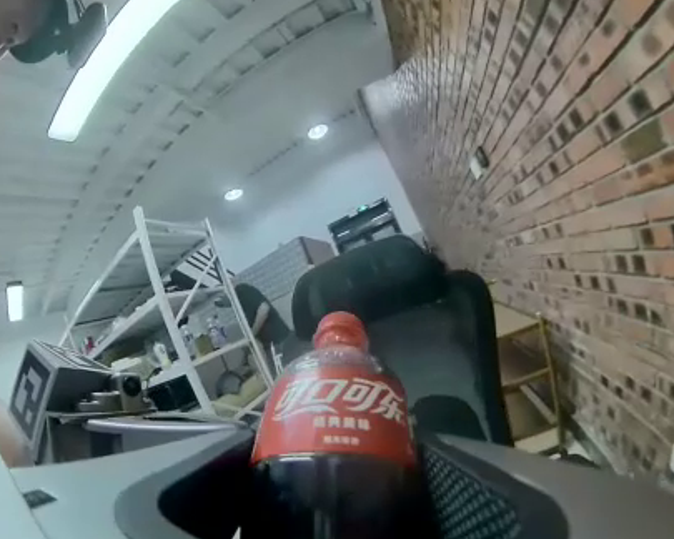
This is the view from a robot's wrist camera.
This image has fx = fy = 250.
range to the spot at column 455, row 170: 153 cm
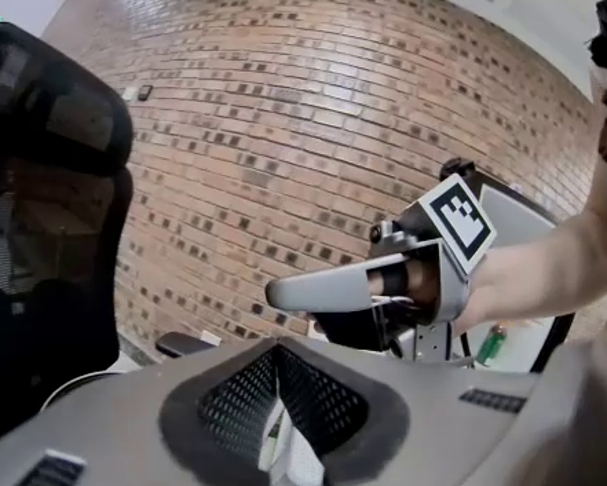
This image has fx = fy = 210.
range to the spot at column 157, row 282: 80 cm
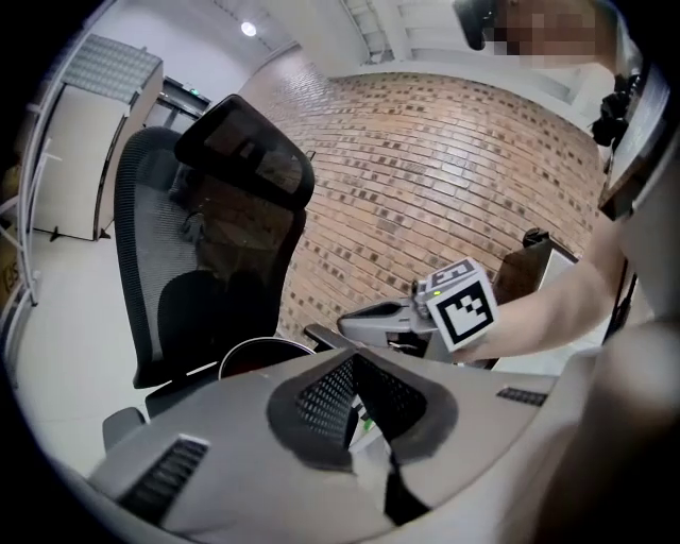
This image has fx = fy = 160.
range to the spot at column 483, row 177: 61 cm
